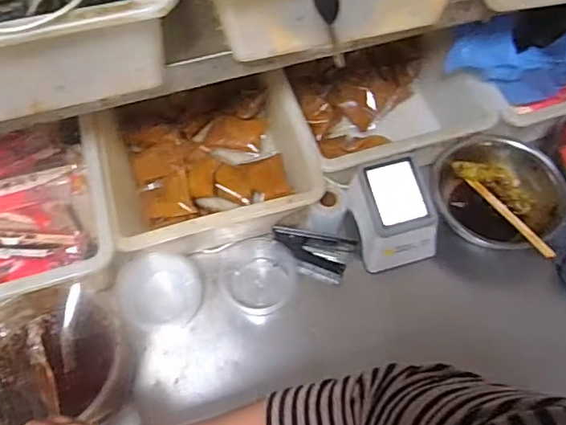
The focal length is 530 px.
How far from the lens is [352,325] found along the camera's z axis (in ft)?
2.42

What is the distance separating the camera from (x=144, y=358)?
0.68 m

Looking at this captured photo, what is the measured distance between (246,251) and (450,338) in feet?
1.06

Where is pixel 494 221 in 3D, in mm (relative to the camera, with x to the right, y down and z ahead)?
(311, 13, 769)

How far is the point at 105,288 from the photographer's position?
72.5cm

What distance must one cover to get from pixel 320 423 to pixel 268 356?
282 mm

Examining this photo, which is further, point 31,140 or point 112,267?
point 31,140

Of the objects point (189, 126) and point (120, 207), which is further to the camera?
point (189, 126)

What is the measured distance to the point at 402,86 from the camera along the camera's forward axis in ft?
2.87

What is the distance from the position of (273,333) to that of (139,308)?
0.18m

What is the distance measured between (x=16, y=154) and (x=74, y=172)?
3.90 inches

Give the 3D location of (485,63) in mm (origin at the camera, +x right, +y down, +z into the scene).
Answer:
(279, -204, 723)

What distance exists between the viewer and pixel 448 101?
856 millimetres

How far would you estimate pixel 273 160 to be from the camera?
2.649ft

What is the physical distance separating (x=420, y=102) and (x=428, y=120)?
0.03 m

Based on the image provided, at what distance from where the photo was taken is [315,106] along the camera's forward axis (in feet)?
2.75

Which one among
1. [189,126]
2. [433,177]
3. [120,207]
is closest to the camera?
[120,207]

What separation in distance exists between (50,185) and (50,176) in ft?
0.05

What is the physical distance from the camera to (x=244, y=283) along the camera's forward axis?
733mm

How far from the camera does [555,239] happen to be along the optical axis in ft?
2.42

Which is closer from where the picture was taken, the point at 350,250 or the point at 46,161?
the point at 350,250

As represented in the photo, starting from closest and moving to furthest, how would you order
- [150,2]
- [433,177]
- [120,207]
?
1. [150,2]
2. [120,207]
3. [433,177]

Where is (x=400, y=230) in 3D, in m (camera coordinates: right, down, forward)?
(0.154, 0.024, 0.689)
